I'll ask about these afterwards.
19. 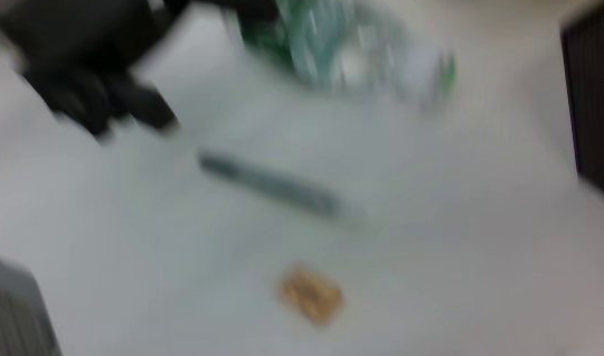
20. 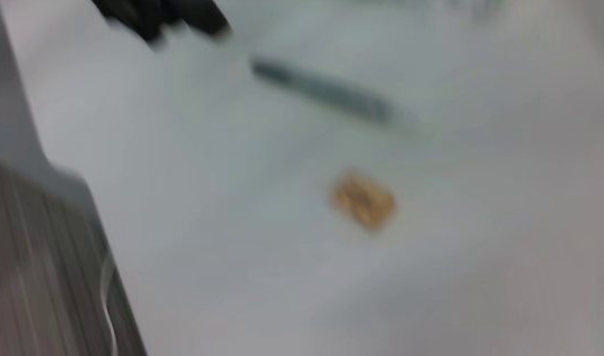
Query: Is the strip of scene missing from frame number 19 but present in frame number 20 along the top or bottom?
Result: bottom
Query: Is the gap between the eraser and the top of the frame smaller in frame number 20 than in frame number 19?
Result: yes
